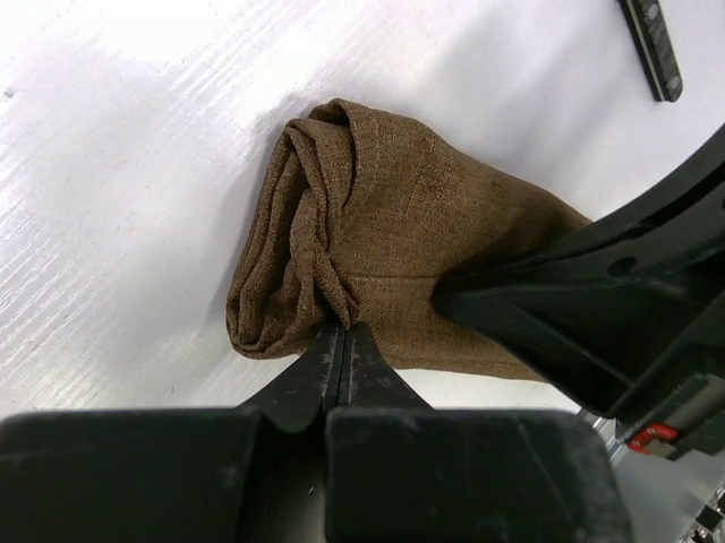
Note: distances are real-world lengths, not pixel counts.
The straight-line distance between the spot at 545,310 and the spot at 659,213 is 48 millimeters.
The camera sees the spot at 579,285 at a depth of 142 millimeters.
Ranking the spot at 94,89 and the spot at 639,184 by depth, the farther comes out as the spot at 639,184.
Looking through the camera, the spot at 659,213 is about 135 millimeters away.
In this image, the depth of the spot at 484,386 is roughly 256 millimeters.
